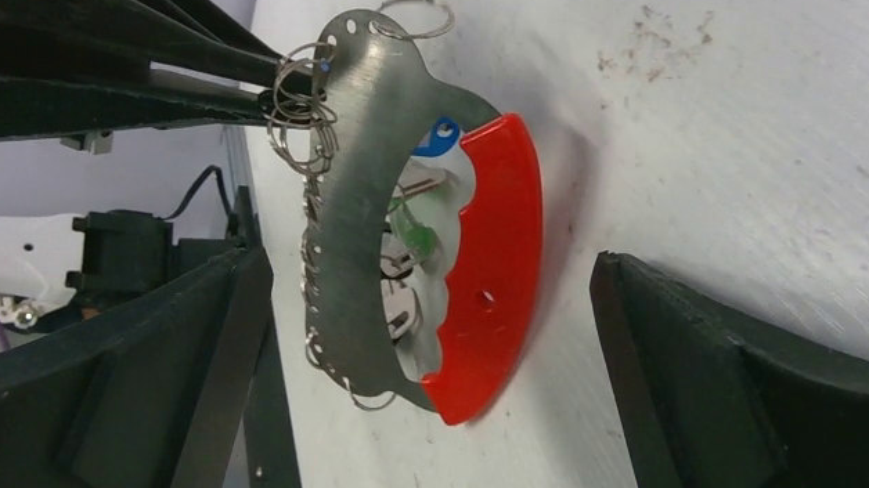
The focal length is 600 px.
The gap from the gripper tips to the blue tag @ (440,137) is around 4.7 centimeters.
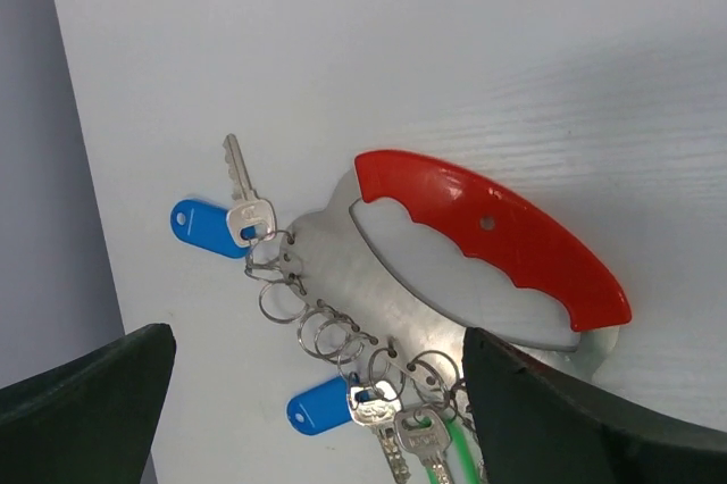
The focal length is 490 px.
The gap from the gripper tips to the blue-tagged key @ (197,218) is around 12.5 centimeters.
